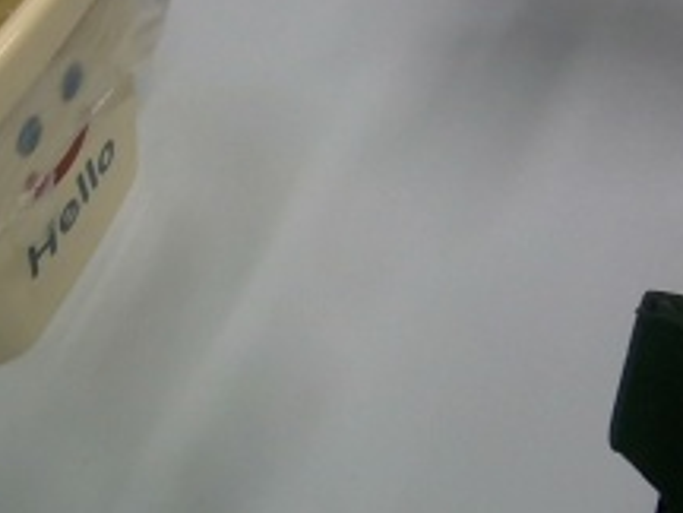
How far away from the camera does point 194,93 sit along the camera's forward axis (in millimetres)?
375

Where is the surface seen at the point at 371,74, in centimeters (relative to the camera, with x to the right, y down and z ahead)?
(1.5, -10.2, 40.3)

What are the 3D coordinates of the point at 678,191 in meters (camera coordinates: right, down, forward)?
(0.169, -0.033, 0.393)

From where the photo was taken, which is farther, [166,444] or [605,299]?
[605,299]

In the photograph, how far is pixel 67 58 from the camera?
8.50 inches

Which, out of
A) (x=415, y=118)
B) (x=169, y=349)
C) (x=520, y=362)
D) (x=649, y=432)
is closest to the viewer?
(x=649, y=432)

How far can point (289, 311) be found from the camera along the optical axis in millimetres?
316

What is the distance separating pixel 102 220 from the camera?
12.11 inches

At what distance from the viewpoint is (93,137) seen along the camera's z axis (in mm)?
260

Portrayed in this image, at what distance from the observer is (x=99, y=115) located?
25.9 cm

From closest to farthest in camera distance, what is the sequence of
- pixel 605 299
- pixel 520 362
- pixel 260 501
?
pixel 260 501 < pixel 520 362 < pixel 605 299

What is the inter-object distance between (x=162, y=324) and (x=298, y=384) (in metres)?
0.07

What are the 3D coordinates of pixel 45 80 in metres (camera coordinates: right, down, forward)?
(-0.094, -0.056, 0.207)

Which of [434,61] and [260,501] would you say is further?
[434,61]

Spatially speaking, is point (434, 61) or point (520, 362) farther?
point (434, 61)

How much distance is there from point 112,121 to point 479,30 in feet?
0.82

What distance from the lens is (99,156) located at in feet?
0.90

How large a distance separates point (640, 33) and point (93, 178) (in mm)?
344

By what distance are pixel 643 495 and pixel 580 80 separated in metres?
0.23

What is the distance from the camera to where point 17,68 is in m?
0.19

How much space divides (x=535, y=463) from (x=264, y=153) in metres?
0.20

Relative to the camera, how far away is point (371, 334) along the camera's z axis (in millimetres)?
318

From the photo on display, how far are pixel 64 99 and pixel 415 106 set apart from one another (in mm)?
218
